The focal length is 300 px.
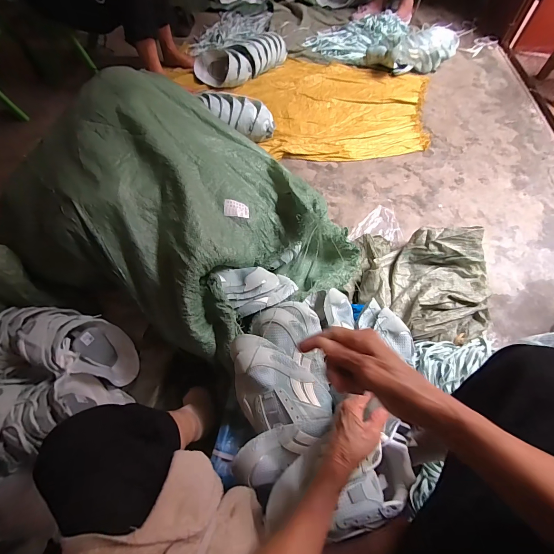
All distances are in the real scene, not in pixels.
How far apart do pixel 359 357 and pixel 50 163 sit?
813 mm

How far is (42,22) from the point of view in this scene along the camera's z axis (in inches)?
53.34

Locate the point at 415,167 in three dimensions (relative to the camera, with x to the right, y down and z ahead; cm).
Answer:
(55.1, -43.6, 121.5)

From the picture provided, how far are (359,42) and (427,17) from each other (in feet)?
1.78

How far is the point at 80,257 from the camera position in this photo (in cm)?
69.6

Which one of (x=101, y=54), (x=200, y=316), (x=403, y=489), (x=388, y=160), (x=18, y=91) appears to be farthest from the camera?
(x=101, y=54)

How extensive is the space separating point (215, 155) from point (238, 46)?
928mm

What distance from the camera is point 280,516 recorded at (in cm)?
38.0

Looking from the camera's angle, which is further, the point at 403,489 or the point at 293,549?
the point at 403,489

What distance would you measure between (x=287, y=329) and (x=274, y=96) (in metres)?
1.25

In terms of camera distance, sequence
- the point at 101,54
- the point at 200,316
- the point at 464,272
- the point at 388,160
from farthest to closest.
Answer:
the point at 101,54
the point at 388,160
the point at 464,272
the point at 200,316

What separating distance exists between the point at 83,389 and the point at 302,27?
6.689 feet

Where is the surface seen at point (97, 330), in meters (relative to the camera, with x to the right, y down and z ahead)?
(-0.473, 0.141, 0.793)

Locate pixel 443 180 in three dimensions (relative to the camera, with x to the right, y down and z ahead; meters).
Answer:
(0.638, -0.368, 1.174)

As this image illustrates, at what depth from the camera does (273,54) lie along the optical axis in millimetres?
1481

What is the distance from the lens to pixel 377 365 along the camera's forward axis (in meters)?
0.29

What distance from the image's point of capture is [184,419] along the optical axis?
54.6 cm

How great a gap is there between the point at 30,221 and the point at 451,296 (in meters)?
1.08

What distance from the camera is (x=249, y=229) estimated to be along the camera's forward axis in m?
0.72

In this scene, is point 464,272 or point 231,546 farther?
point 464,272

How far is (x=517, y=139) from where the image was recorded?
1273 mm

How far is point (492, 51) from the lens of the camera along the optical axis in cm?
162.4
